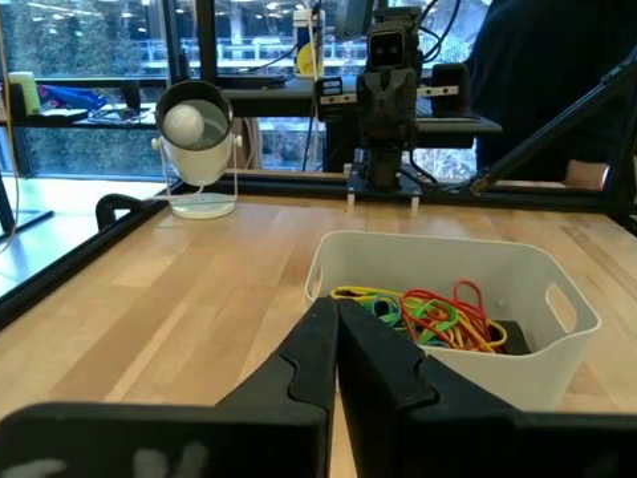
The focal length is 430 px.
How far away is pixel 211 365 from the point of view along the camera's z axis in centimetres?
35.0

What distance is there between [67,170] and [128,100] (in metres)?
2.12

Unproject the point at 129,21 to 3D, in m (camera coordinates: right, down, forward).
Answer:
(-1.380, -1.583, 3.022)

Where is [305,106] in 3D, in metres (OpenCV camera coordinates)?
(-0.036, -0.344, 1.124)

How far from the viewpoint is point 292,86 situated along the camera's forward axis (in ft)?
3.96

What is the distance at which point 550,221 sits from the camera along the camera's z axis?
27.20 inches

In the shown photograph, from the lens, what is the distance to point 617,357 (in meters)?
0.38

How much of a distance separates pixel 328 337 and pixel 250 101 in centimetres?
111.7

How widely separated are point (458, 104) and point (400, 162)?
0.19 m

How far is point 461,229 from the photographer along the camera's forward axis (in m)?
0.65

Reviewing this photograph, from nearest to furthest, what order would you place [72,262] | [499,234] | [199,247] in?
[72,262]
[199,247]
[499,234]

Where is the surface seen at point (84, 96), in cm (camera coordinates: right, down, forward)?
(-117.9, -71.9, 206.6)

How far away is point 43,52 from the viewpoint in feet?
10.23

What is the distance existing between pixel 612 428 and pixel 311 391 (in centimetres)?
3.6

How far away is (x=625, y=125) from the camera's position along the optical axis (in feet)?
2.19

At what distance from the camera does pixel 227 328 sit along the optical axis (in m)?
0.40

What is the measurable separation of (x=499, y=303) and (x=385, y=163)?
367mm

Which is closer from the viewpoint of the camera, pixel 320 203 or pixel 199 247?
pixel 199 247

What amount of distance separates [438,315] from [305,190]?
1.487ft

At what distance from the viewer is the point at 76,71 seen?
315.3 centimetres

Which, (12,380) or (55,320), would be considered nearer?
(12,380)

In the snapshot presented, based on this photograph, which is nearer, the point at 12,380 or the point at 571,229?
the point at 12,380

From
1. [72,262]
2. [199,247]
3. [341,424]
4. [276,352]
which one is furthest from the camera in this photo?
[199,247]
